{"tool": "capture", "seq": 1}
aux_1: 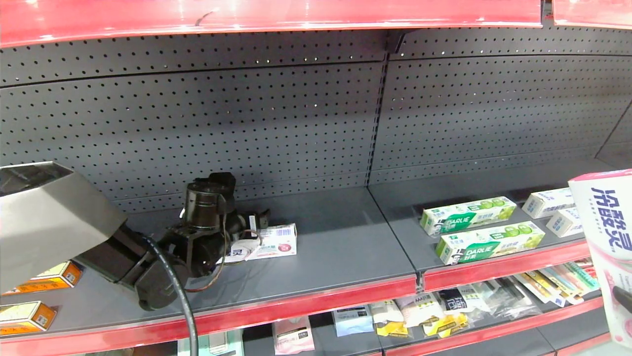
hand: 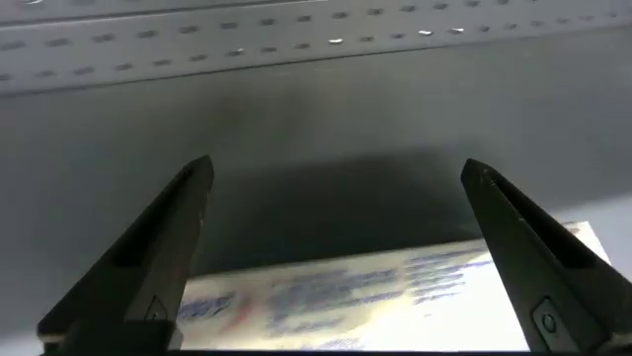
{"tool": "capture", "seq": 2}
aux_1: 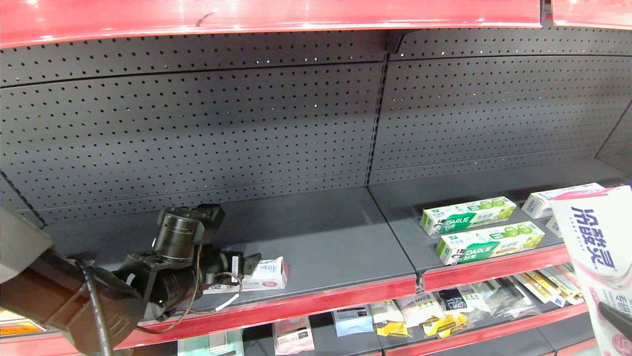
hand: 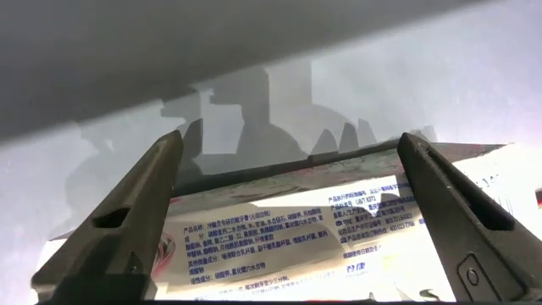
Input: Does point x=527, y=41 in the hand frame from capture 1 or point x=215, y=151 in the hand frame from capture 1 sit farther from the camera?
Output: point x=527, y=41 in the hand frame from capture 1
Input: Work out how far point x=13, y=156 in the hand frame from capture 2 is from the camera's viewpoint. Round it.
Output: 0.16 m
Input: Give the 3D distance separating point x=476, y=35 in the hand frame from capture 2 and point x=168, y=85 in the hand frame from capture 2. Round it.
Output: 0.20 m
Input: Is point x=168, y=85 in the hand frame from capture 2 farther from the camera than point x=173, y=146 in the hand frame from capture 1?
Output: no
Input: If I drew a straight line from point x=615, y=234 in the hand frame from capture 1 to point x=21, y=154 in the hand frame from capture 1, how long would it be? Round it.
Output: 0.39 m
